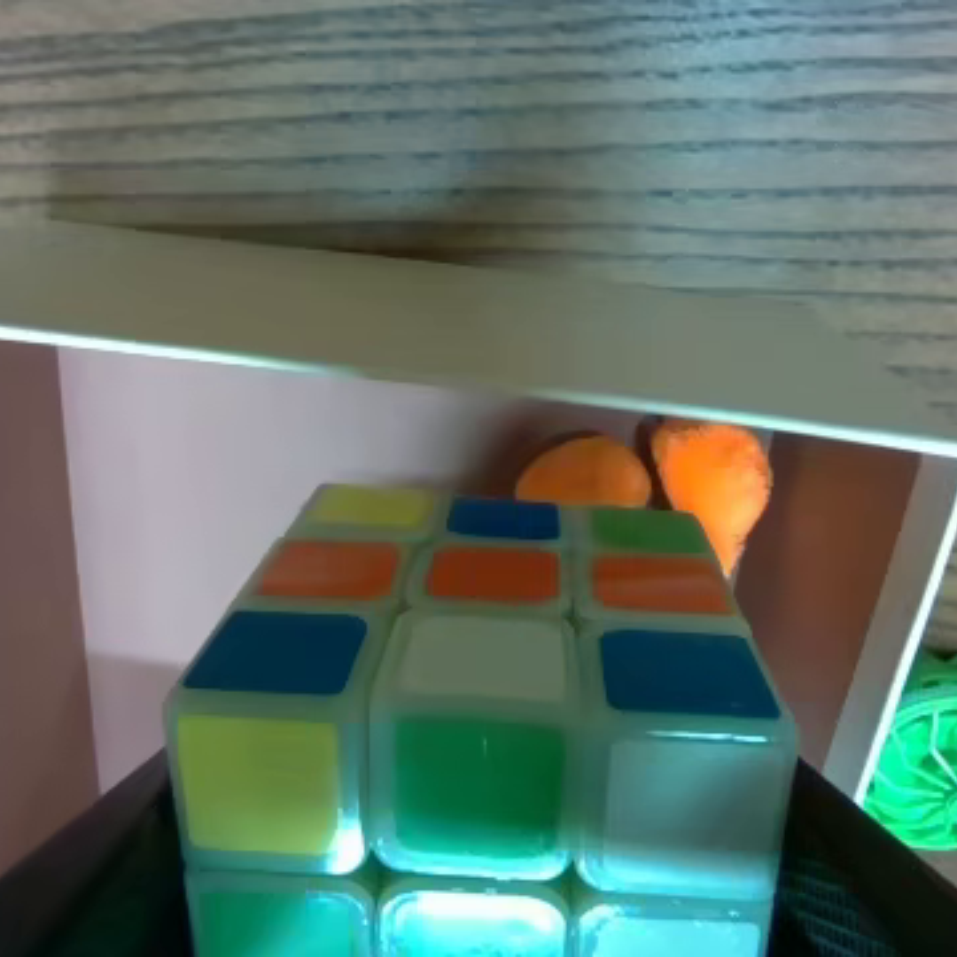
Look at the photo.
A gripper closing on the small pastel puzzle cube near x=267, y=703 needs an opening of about 0.017 m.
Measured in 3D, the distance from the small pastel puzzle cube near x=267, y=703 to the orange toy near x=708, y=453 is 0.140 m.
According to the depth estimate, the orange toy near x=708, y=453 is 0.191 m from the camera.
